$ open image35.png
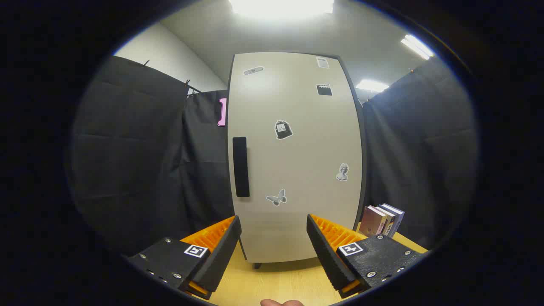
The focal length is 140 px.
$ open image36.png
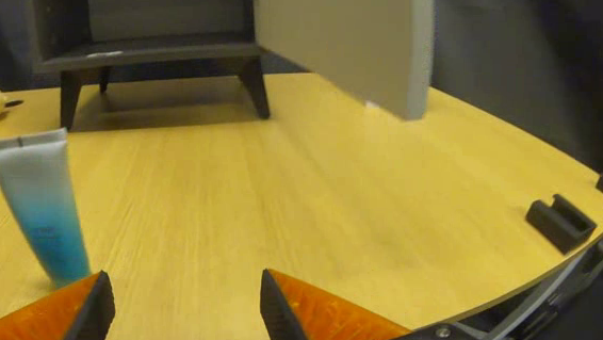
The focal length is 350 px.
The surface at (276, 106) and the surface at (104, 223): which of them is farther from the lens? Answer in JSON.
{"answer": "surface at (276, 106)"}

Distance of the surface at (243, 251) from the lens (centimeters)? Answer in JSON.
{"answer_cm": 25.1}

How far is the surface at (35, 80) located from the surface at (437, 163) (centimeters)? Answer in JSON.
{"answer_cm": 101.7}

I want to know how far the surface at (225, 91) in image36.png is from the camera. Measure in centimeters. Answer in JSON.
{"answer_cm": 68.5}

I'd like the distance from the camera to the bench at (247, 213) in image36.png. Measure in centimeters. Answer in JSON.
{"answer_cm": 30.0}

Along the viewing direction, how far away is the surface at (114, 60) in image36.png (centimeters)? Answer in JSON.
{"answer_cm": 40.8}

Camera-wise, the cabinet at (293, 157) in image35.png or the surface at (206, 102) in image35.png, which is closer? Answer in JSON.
{"answer": "cabinet at (293, 157) in image35.png"}

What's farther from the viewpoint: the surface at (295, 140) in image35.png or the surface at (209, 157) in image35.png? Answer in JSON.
{"answer": "surface at (209, 157) in image35.png"}

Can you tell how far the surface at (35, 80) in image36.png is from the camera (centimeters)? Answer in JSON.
{"answer_cm": 75.2}

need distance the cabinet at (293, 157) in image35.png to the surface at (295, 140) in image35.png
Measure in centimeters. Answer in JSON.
{"answer_cm": 5.1}

